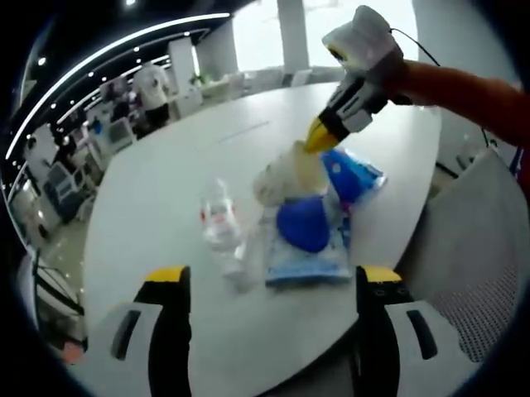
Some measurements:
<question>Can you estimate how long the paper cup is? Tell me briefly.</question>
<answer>The length of the paper cup is about 3.6 inches.</answer>
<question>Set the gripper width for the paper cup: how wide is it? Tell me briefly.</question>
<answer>The physical width of the paper cup comes out to 2.1 inches.</answer>
